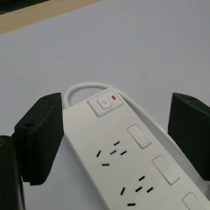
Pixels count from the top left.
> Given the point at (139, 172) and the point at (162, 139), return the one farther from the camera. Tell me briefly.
The point at (162, 139).
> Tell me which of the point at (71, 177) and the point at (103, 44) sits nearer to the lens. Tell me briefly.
the point at (71, 177)
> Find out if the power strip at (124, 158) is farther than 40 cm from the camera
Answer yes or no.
no
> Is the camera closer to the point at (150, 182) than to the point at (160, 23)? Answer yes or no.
yes
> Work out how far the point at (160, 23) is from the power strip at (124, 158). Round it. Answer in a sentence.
I get 29 cm.
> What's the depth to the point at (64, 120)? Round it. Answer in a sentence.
That's 22 cm.
